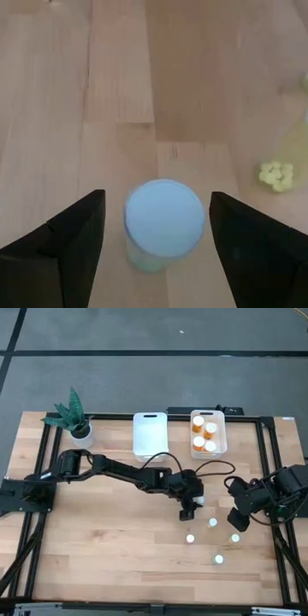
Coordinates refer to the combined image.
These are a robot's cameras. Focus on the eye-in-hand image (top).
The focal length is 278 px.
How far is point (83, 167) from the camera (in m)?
0.164
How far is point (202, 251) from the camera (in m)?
0.144
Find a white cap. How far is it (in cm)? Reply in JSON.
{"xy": [163, 221], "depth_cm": 8.8}
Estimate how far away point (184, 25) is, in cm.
23.2
